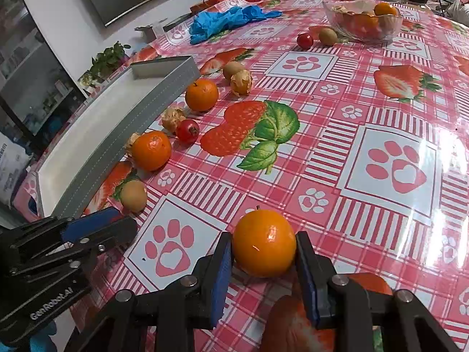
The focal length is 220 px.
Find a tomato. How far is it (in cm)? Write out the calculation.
Pixel: (187, 131)
Opposite edges: (187, 119), (187, 144)
Size in pixels = 144 - 119 = 25 px
True size ≈ 2.3 cm
Depth = focal length * true size / size in pixels = 220 * 2.3 / 25 = 20.2 cm
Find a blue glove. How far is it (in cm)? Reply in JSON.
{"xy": [207, 25], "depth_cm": 41.5}
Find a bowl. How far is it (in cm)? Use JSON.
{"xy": [353, 20], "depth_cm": 22.9}
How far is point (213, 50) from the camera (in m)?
0.343
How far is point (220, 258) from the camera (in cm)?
9.1
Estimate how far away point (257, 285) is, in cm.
12.1
